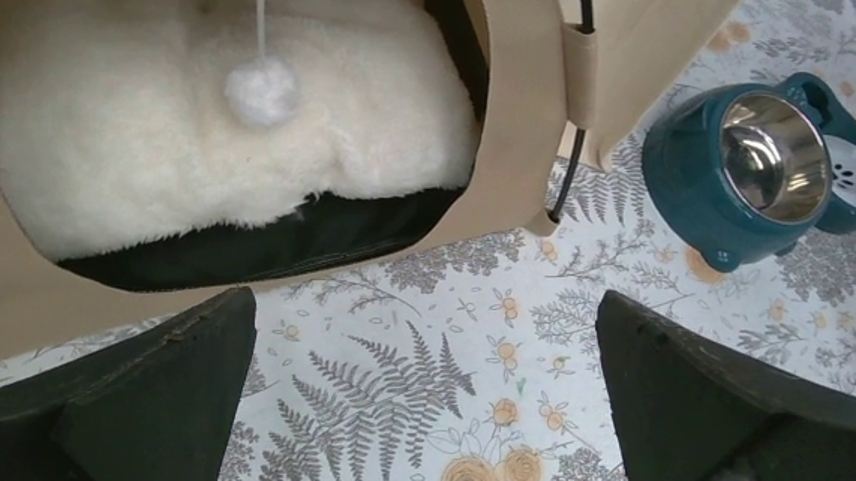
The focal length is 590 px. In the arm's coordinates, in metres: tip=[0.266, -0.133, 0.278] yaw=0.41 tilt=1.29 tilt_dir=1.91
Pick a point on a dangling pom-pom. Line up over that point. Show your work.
Dangling pom-pom: at (263, 86)
Where the gripper would land: (322, 414)
Offset right in the image ≈ -0.057 m
Offset up in the image ≈ 0.150 m
Image right, in the arm's axes = (cos(yaw), sin(yaw)) = (cos(0.41), sin(0.41)) = (0.917, 0.399)
Image up, in the arm's axes = (-sin(yaw), cos(yaw)) = (-0.399, 0.917)
Move = offset right × image right + offset up × image up = -0.057 × (0.917, 0.399) + 0.150 × (-0.399, 0.917) = (-0.112, 0.115) m
New position = tip + move = (0.266, -0.133) + (-0.112, 0.115) = (0.154, -0.018) m
Length of the move = √((-0.112)² + 0.115²) = 0.161 m
Lined up before the move (within 0.02 m)? 0.161 ≥ 0.02, so no
